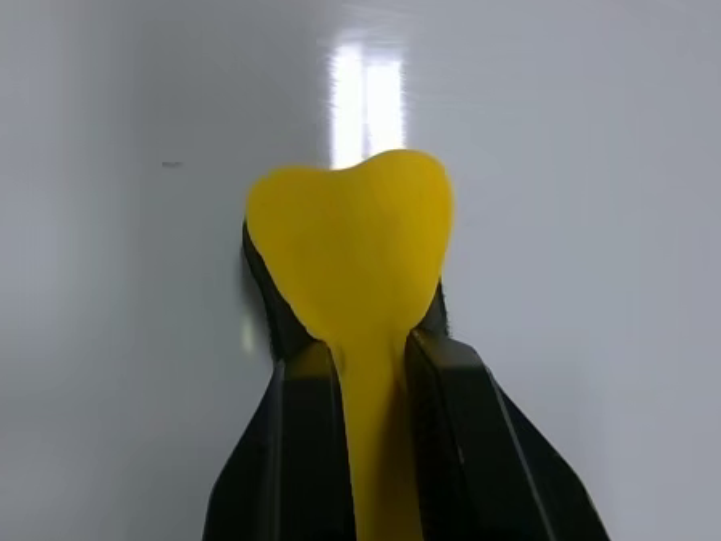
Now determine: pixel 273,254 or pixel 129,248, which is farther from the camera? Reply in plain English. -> The farther one is pixel 129,248.
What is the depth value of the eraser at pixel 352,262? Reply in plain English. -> The camera is 0.103 m from the eraser at pixel 352,262.
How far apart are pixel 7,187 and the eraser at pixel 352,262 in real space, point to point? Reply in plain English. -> Around 0.073 m, point to point.
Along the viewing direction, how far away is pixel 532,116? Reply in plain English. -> That's 0.140 m.
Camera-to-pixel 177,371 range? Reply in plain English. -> About 0.121 m from the camera.
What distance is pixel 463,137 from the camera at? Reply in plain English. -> The depth is 0.137 m.
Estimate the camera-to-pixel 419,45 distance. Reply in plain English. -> It's 0.138 m away.
